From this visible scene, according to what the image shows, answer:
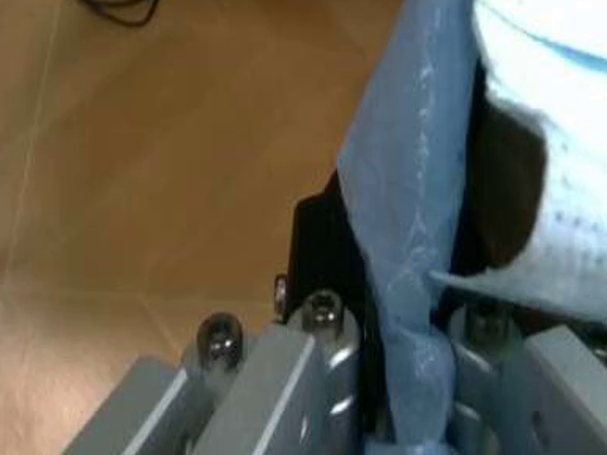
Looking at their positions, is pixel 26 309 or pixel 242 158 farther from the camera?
pixel 242 158

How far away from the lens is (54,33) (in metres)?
0.92

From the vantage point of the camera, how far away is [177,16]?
97.6cm

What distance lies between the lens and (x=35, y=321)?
80.6 cm

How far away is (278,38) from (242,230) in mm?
310

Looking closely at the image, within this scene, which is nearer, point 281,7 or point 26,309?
point 26,309

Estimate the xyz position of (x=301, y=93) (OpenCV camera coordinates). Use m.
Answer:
(-0.002, -0.196, 0.990)

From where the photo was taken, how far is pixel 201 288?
0.87 metres

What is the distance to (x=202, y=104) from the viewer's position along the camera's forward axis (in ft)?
3.10

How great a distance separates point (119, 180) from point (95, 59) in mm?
182

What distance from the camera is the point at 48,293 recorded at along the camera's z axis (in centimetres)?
81.9

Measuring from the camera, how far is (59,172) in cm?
86.5

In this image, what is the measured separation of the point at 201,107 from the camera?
941mm

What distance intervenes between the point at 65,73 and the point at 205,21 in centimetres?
25.9

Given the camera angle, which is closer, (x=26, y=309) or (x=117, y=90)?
(x=26, y=309)

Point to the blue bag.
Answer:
[588, 151]

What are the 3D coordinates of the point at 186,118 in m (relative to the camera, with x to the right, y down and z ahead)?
(-0.209, -0.148, 0.931)

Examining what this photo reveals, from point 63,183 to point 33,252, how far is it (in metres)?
0.10
